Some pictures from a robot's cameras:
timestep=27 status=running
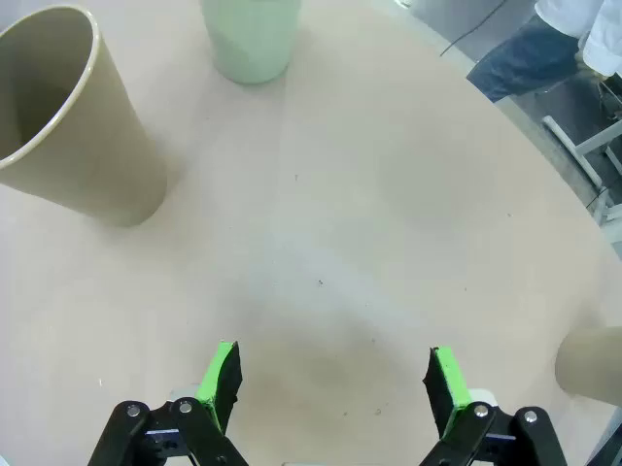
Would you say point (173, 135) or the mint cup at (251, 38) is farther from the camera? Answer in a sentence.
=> Comparing point (173, 135) with the mint cup at (251, 38), the object at greater depth is point (173, 135).
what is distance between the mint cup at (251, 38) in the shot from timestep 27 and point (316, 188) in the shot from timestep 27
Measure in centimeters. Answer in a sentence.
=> The actual distance between the mint cup at (251, 38) in the shot from timestep 27 and point (316, 188) in the shot from timestep 27 is close to 11.8cm.
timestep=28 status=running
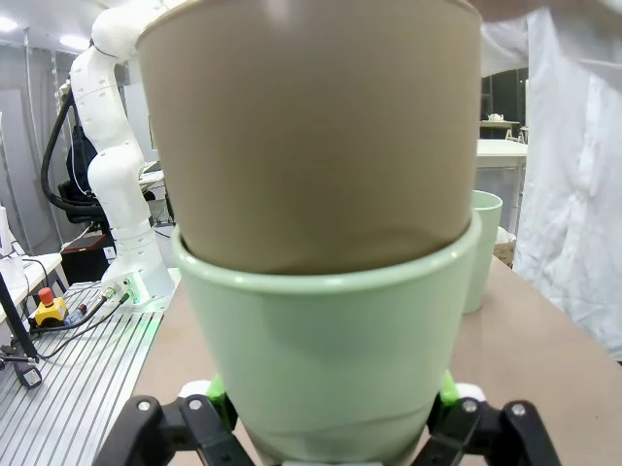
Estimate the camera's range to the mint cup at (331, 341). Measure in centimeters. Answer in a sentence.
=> Looking through the camera, the mint cup at (331, 341) is about 6.3cm away.
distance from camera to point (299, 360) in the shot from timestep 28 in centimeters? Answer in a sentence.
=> The range from the camera to point (299, 360) in the shot from timestep 28 is 6.6cm.
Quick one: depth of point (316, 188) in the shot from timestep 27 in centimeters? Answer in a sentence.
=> The image puts point (316, 188) in the shot from timestep 27 at a depth of 26.1cm.
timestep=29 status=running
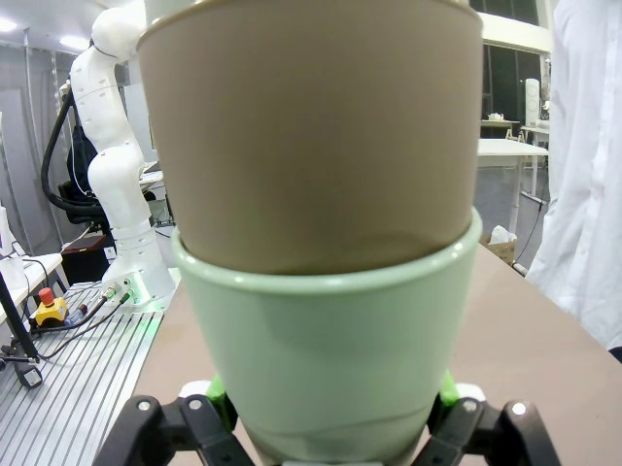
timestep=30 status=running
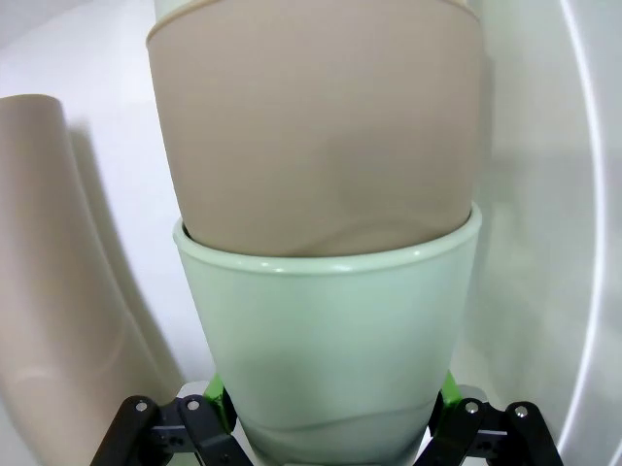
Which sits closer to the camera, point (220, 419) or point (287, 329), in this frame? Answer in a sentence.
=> Out of point (220, 419) and point (287, 329), closest to the camera is point (287, 329).
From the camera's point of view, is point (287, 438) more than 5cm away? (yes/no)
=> Yes
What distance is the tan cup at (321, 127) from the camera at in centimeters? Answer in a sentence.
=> As far as I can tell, the tan cup at (321, 127) is 5.0cm from the camera.
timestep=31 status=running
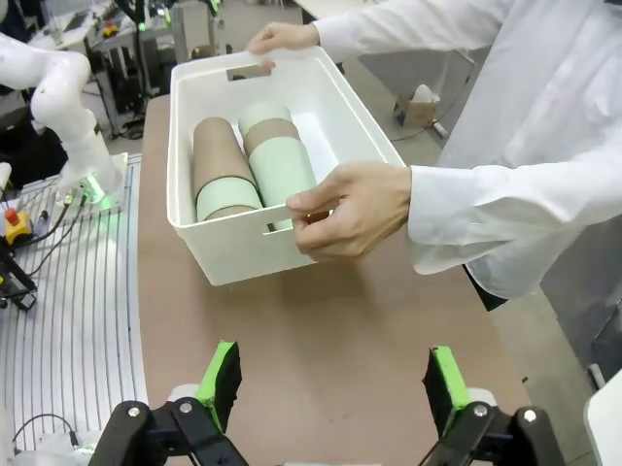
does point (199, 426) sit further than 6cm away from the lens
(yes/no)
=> Yes
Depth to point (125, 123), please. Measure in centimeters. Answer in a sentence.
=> The depth of point (125, 123) is 209.6cm.
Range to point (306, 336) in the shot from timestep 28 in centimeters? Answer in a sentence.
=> Along the camera's viewing axis, point (306, 336) in the shot from timestep 28 is 6.2cm out.
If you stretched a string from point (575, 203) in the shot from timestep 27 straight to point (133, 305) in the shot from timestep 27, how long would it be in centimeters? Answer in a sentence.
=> The distance from point (575, 203) in the shot from timestep 27 to point (133, 305) in the shot from timestep 27 is 38.6cm.
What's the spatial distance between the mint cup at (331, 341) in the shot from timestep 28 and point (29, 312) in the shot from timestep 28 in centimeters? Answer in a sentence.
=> The straight-line distance between the mint cup at (331, 341) in the shot from timestep 28 and point (29, 312) in the shot from timestep 28 is 106.0cm.
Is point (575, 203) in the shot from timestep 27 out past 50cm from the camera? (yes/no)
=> No
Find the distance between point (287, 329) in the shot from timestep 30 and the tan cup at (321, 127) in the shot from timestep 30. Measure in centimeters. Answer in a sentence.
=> A string stretched from point (287, 329) in the shot from timestep 30 to the tan cup at (321, 127) in the shot from timestep 30 would measure 3.5cm.
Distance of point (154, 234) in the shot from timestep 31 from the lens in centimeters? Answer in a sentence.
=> From where the picture was taken, point (154, 234) in the shot from timestep 31 is about 69.7cm away.
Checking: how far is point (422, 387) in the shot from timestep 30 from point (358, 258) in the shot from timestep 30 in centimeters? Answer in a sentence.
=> As the crow flies, point (422, 387) in the shot from timestep 30 to point (358, 258) in the shot from timestep 30 is 4.2cm.
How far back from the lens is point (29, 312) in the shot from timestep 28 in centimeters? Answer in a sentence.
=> Measured from the camera, point (29, 312) in the shot from timestep 28 is 77.2cm away.
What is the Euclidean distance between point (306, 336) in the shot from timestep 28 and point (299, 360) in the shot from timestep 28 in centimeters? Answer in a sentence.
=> Taking depth into account, point (306, 336) in the shot from timestep 28 and point (299, 360) in the shot from timestep 28 are 0.7cm apart.
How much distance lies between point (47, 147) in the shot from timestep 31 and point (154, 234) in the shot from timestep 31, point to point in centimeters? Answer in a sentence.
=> The distance separating point (47, 147) in the shot from timestep 31 and point (154, 234) in the shot from timestep 31 is roughly 143.4cm.
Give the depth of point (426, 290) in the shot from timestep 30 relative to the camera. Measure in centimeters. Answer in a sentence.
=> The range from the camera to point (426, 290) in the shot from timestep 30 is 6.1cm.
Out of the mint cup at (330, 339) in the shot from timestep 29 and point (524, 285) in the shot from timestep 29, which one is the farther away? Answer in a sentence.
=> When the mint cup at (330, 339) in the shot from timestep 29 and point (524, 285) in the shot from timestep 29 are compared by camera distance, the farther is point (524, 285) in the shot from timestep 29.
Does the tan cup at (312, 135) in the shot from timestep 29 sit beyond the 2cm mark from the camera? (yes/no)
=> Yes
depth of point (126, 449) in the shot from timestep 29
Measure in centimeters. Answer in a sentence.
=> The depth of point (126, 449) in the shot from timestep 29 is 6.8cm.
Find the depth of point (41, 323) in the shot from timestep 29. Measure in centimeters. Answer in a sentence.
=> The depth of point (41, 323) in the shot from timestep 29 is 73.4cm.
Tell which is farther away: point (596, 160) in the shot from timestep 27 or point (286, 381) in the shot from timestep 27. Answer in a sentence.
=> As for point (596, 160) in the shot from timestep 27 and point (286, 381) in the shot from timestep 27, the farther away is point (596, 160) in the shot from timestep 27.
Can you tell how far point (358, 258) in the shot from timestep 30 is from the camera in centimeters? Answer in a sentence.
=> As far as I can tell, point (358, 258) in the shot from timestep 30 is 5.7cm from the camera.
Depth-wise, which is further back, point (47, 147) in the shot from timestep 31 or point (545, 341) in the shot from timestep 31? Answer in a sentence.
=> Comparing point (47, 147) in the shot from timestep 31 with point (545, 341) in the shot from timestep 31, the object at greater depth is point (47, 147) in the shot from timestep 31.
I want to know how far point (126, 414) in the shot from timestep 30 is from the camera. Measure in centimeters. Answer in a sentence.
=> The z-distance from the camera to point (126, 414) in the shot from timestep 30 is 8.3cm.
